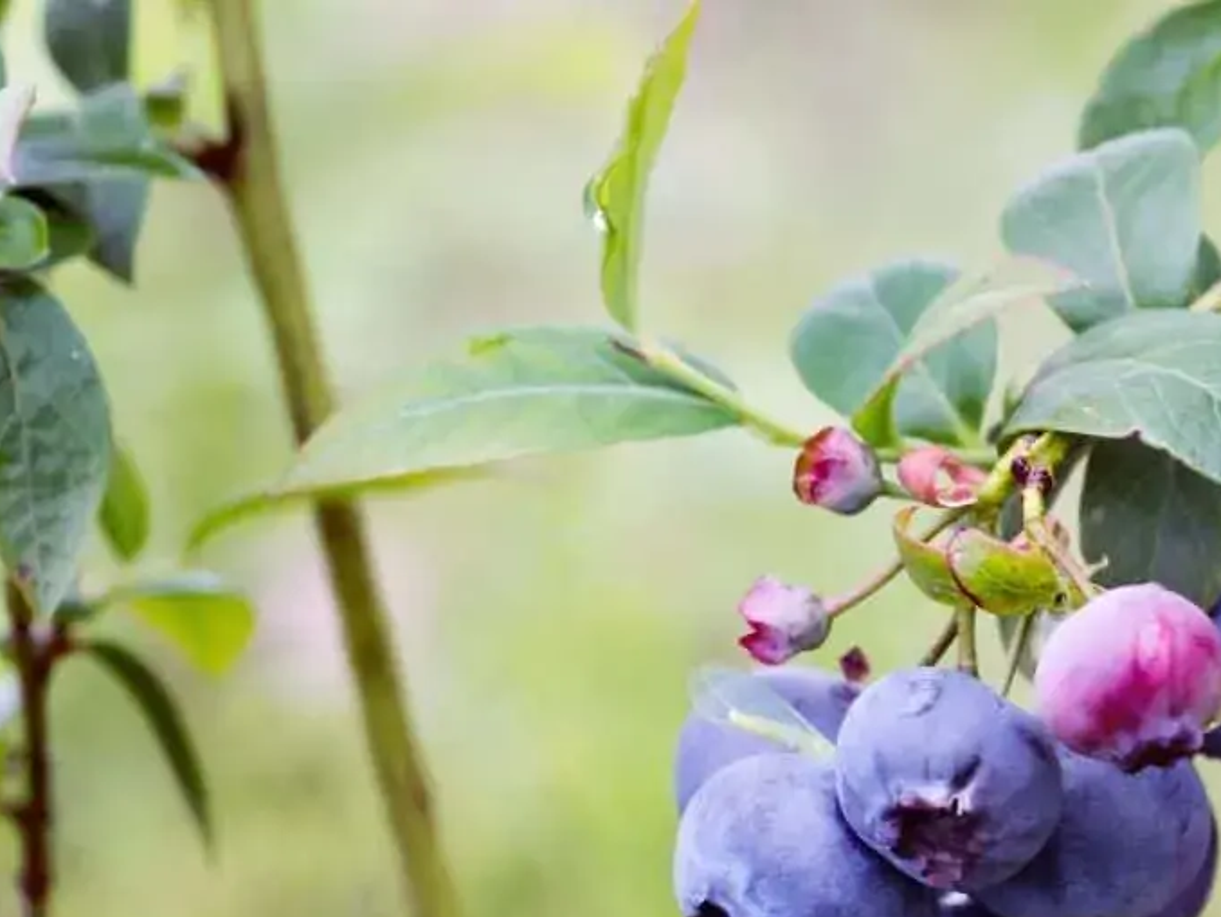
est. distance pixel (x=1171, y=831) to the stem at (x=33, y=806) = 9.6 cm
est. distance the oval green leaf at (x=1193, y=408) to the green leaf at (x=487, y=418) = 3.9 cm
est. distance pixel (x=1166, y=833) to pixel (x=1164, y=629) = 1.5 cm
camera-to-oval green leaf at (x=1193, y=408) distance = 16.2 cm
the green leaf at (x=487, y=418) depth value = 17.5 cm
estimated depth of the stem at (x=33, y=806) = 22.8 cm
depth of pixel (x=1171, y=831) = 16.8 cm
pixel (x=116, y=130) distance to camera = 19.5 cm
